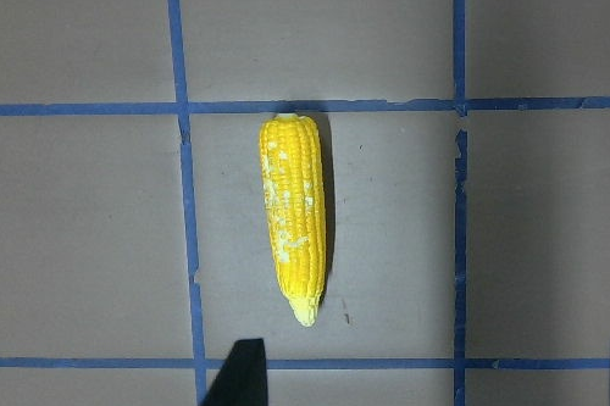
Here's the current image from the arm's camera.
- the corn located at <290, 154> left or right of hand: Left
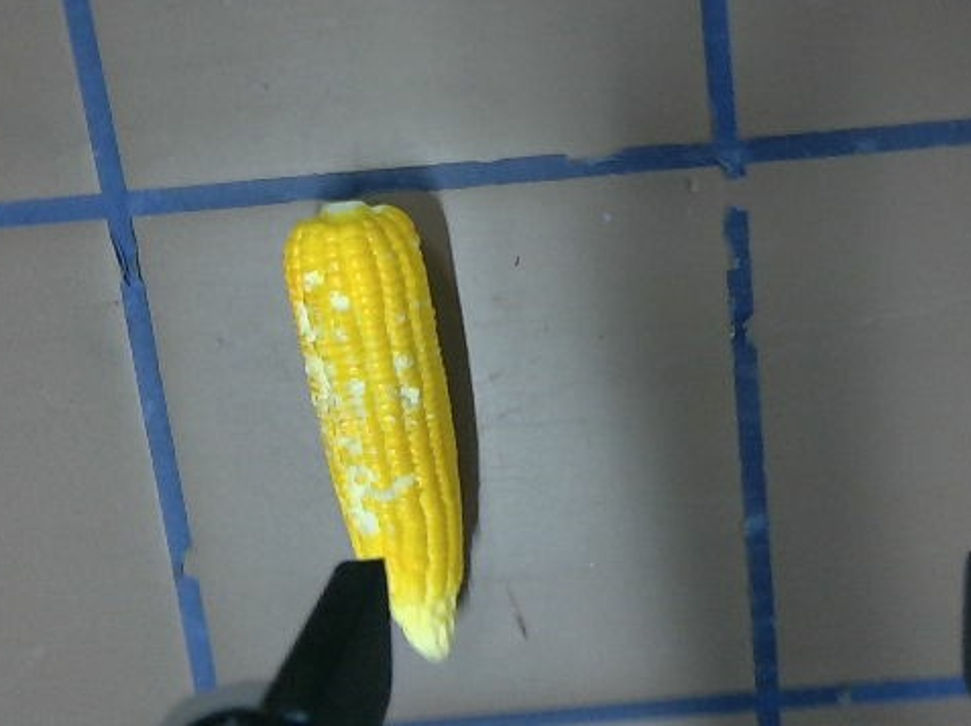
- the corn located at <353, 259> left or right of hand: Left
